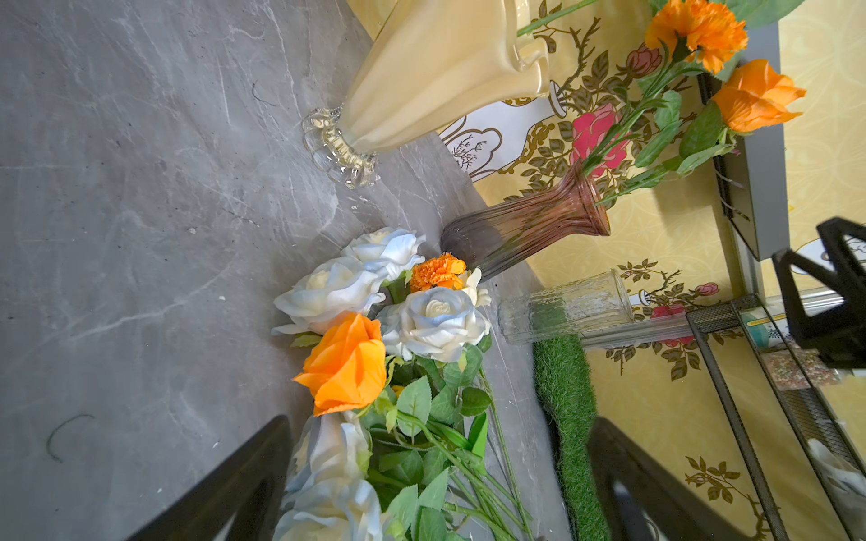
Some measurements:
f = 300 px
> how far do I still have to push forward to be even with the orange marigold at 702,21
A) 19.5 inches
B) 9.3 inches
B
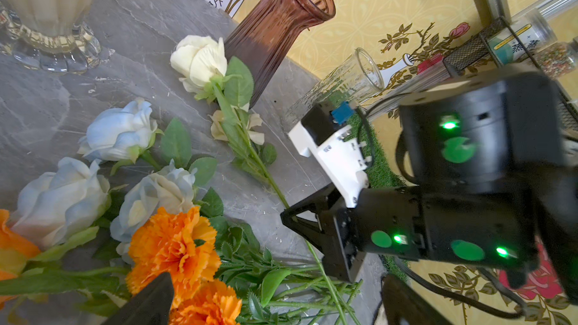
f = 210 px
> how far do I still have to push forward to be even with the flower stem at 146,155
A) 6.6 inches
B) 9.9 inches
A
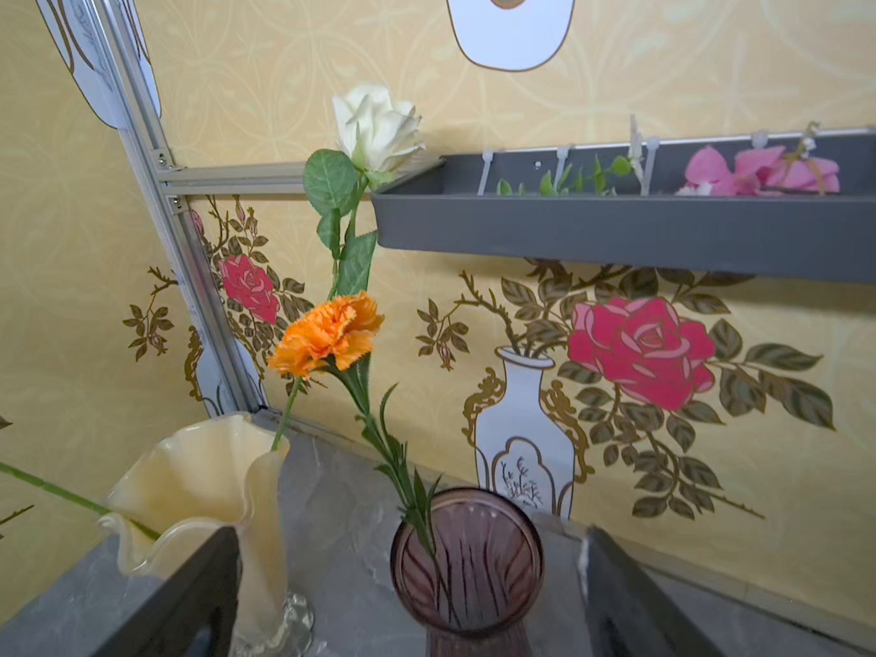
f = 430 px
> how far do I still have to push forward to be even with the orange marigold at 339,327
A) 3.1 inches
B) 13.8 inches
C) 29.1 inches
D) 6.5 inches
D
